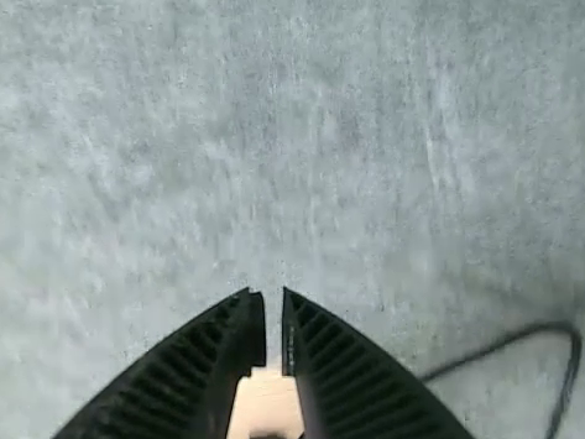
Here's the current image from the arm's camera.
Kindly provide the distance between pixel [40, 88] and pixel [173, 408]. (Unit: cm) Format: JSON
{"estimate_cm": 15.4}
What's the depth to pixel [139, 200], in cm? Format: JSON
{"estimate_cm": 22.1}
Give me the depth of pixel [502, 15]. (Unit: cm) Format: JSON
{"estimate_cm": 18.3}
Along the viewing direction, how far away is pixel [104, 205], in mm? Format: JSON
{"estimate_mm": 224}
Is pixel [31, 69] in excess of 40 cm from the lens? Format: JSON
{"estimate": false}
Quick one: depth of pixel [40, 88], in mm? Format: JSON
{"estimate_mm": 206}
